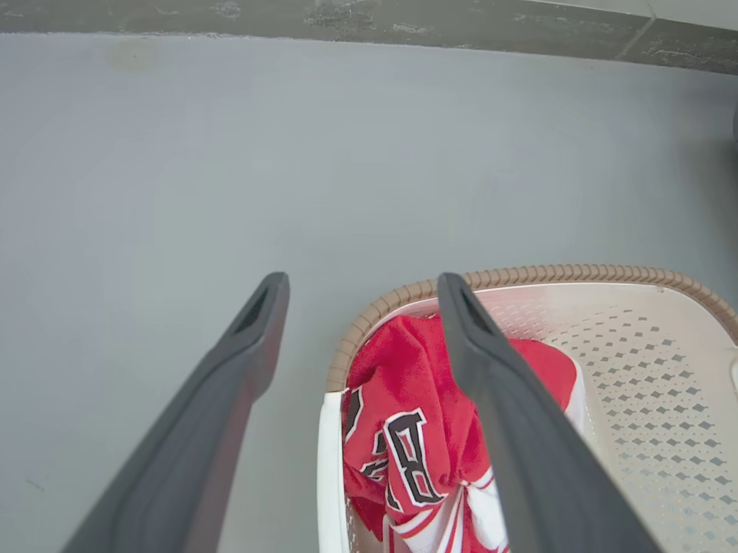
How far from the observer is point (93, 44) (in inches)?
15.87

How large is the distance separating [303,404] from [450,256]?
0.20m

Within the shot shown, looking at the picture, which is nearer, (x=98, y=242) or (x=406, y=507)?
(x=406, y=507)

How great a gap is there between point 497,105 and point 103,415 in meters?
0.54

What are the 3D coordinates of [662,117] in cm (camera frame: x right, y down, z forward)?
(41.7, -22.7, 53.6)

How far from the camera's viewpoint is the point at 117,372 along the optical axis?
30.2cm

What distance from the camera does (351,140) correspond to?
0.42 metres

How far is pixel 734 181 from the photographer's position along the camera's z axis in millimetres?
517

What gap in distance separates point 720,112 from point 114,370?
863 mm

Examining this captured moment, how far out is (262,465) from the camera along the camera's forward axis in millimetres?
300

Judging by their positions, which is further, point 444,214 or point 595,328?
point 444,214

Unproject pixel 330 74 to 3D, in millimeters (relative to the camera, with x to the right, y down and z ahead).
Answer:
(-48, -248, 450)

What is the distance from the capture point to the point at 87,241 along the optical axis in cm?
33.1

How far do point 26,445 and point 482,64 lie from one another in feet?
2.09

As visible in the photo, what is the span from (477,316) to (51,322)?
0.37 metres

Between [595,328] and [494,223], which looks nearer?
[595,328]

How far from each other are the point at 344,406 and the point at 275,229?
21.5 cm

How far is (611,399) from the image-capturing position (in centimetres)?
33.9

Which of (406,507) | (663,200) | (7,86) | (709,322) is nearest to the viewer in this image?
(406,507)

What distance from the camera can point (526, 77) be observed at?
0.51m

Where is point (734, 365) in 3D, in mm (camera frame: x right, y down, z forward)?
(247, 61, 258)

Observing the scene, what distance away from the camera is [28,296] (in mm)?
307

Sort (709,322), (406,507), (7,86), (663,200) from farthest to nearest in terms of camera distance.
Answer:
(663,200) → (7,86) → (709,322) → (406,507)
